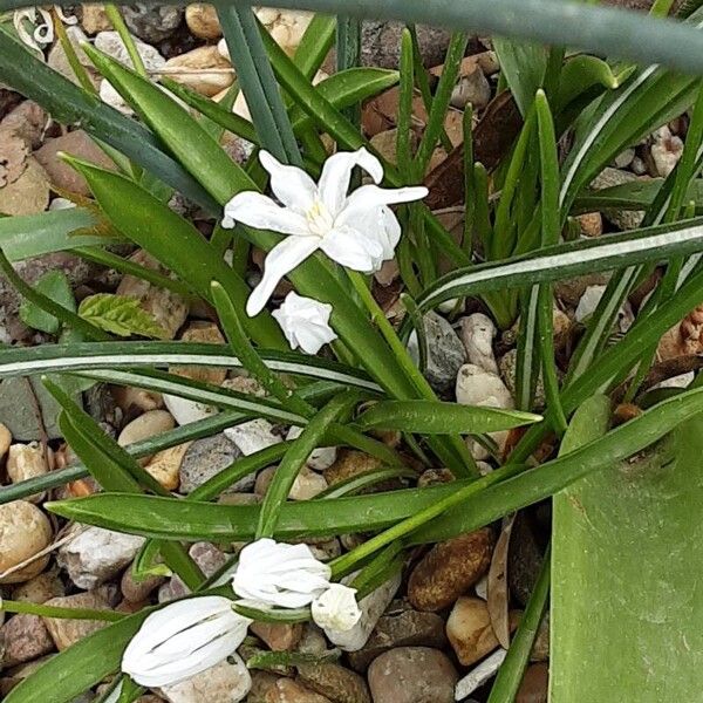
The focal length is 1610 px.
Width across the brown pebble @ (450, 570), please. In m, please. Approximately 0.013 meters.
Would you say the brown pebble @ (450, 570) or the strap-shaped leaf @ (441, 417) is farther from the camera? The brown pebble is deeper.
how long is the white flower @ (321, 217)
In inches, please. Somewhere around 1.3 inches.
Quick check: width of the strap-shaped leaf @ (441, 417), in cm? Around 0.6 centimeters, I'd say.
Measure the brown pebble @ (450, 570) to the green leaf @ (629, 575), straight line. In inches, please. The distance is about 3.1 inches.
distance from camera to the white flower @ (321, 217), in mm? It's about 269 millimeters away.
